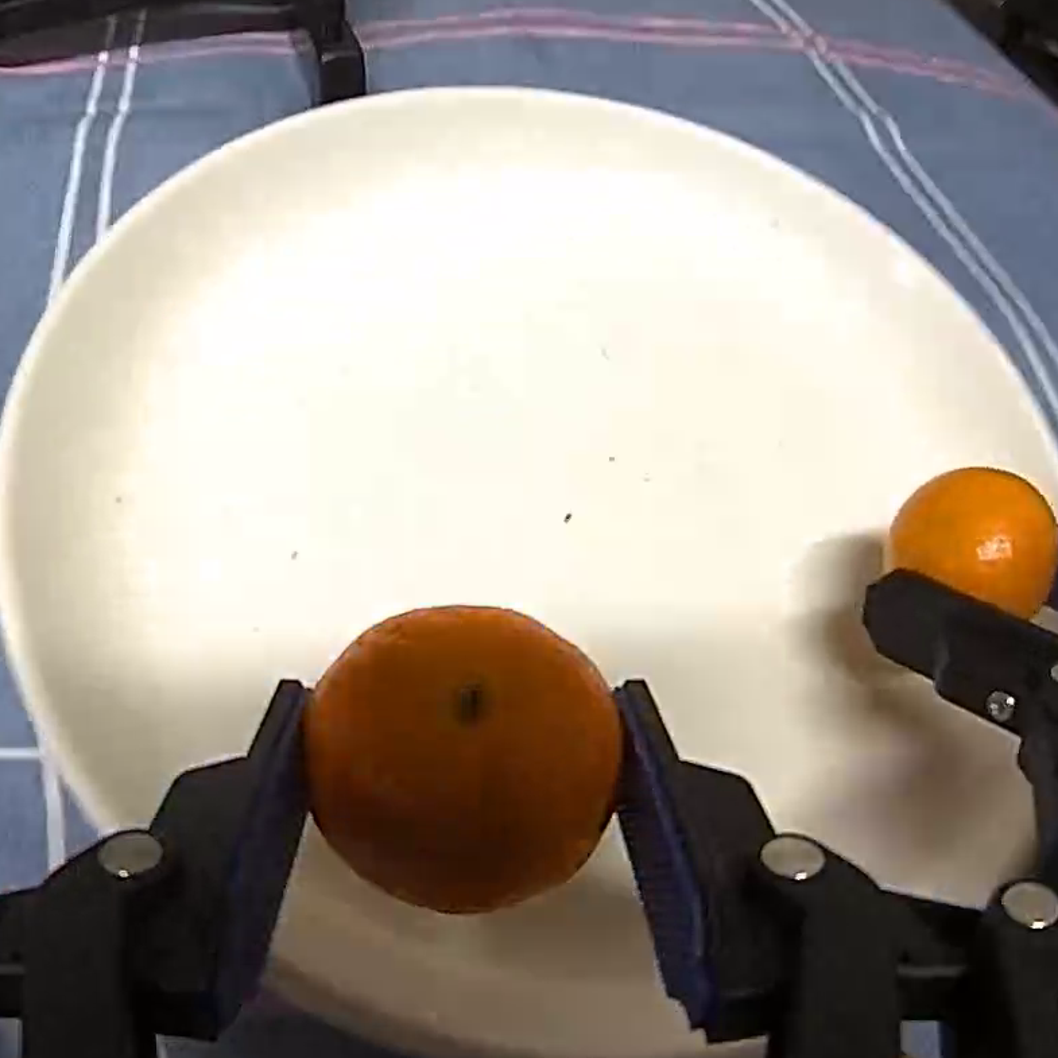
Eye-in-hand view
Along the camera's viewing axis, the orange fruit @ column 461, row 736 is 9.8 centimeters out.
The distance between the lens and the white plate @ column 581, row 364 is 21.3 centimeters.
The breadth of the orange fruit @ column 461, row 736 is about 4.1 centimeters.
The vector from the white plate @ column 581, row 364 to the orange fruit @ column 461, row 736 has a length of 13.5 centimeters.
